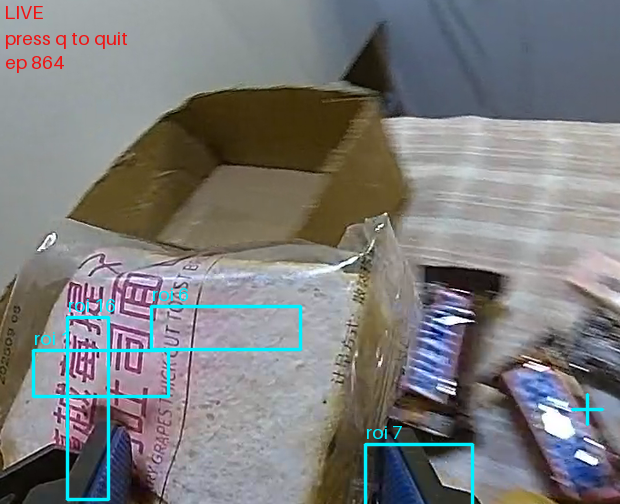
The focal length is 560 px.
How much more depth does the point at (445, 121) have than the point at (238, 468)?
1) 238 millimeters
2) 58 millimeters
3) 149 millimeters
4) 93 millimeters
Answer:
1
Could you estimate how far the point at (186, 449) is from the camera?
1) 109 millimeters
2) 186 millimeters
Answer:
1
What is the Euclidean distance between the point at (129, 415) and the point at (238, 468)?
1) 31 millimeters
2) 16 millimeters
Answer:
1
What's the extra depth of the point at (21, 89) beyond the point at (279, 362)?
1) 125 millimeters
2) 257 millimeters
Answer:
2
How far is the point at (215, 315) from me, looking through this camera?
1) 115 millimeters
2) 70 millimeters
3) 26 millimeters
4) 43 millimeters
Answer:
1
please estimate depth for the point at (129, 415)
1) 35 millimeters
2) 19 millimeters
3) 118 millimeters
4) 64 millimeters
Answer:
3
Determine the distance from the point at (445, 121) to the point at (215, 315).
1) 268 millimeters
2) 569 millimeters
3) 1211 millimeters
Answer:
1
